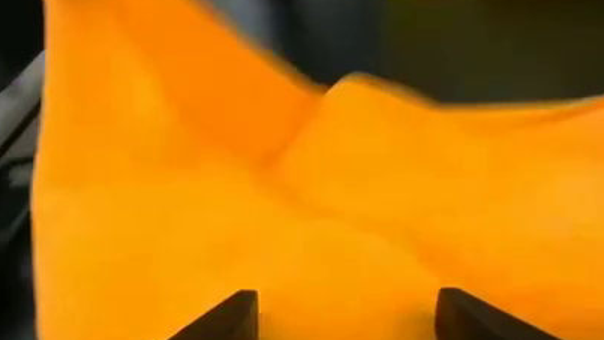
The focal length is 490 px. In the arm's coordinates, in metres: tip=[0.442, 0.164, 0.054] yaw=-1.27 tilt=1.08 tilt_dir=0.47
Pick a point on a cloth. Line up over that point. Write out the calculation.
Cloth: at (351, 195)
Going straight down, the gripper lands at: (358, 335)
Gap right in the picture ≈ -0.001 m
Gap up in the picture ≈ 0.058 m
Picture right, in the arm's axes = (cos(yaw), sin(yaw)) = (cos(-1.27), sin(-1.27)) = (0.296, -0.955)
Picture up, in the arm's axes = (-sin(yaw), cos(yaw)) = (0.955, 0.296)
Move = gap right × picture right + gap up × picture up = -0.001 × (0.296, -0.955) + 0.058 × (0.955, 0.296) = (0.055, 0.018) m
Target = tip + move = (0.442, 0.164) + (0.055, 0.018) = (0.497, 0.182) m
Distance to move = √(0.055² + 0.018²) = 0.058 m
Already lined up (within 0.02 m)? 0.058 ≥ 0.02, so no
